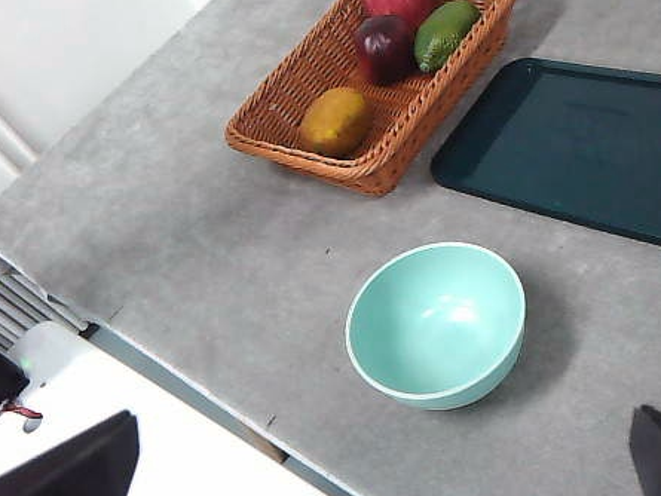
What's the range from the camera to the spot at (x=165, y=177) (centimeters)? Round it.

75

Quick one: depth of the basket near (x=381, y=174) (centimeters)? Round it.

56

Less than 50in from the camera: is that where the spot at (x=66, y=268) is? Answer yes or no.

yes

